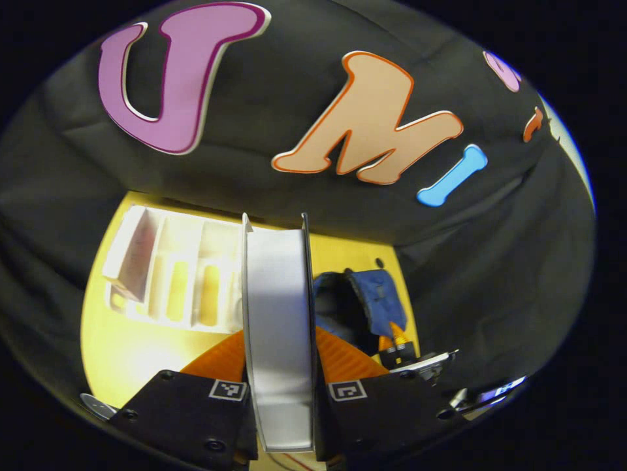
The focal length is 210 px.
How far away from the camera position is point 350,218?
0.615 metres

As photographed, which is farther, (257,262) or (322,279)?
(322,279)

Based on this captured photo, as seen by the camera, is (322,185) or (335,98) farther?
(322,185)

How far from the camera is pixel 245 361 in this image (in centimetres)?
8.7

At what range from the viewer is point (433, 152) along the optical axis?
36.7cm

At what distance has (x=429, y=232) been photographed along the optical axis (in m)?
0.775

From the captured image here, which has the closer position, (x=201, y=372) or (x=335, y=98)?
(x=201, y=372)

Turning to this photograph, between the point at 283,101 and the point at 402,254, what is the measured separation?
0.907 metres

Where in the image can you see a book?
[278,328]

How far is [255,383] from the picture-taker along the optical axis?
0.081 metres

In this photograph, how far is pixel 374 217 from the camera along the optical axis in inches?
24.32

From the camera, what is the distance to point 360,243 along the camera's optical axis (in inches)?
33.53

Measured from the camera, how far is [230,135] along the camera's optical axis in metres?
0.277

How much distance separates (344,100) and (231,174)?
0.843ft

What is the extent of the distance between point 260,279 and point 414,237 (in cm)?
85.1

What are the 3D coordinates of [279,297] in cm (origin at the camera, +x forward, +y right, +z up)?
(10.7, -1.8, -3.8)

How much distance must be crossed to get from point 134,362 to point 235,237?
0.430 metres

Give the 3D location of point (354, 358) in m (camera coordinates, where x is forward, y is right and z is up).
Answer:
(0.092, 0.025, -0.074)
